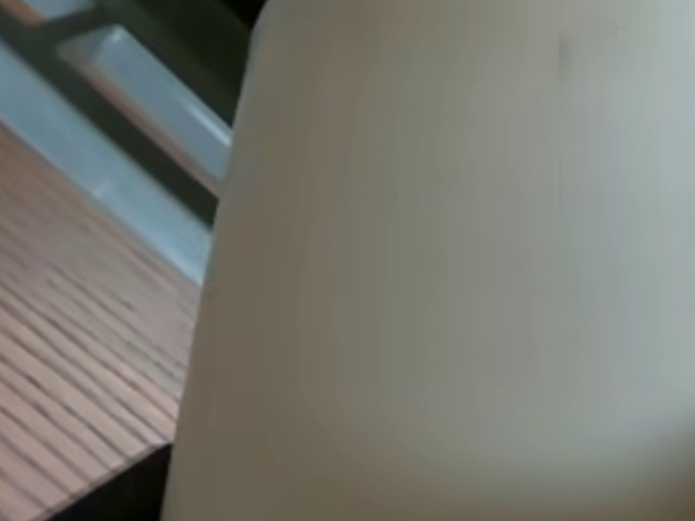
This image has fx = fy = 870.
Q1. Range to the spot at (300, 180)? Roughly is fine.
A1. About 8 cm from the camera.

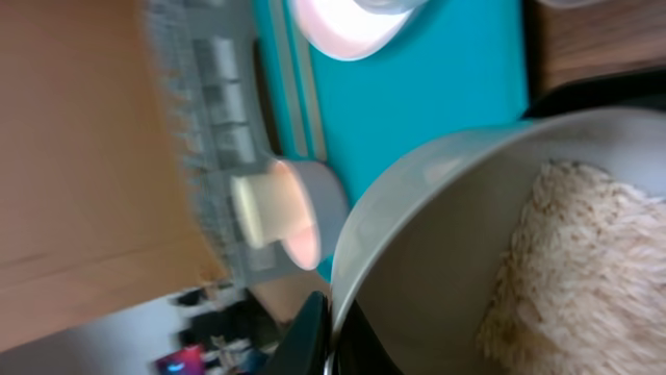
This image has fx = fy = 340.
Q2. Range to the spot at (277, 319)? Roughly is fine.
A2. About 73 cm from the camera.

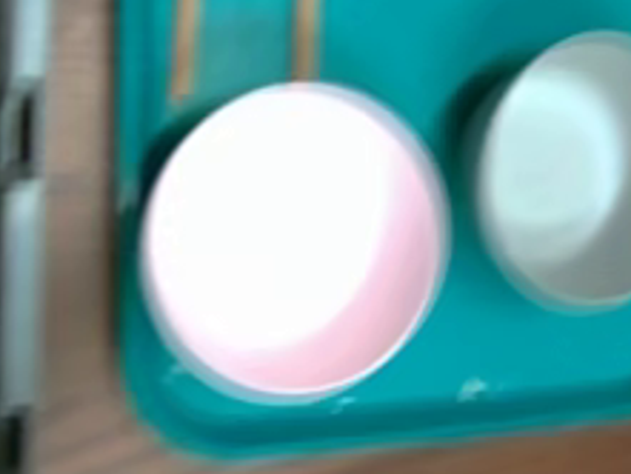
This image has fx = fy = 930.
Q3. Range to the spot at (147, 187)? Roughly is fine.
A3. About 38 cm from the camera.

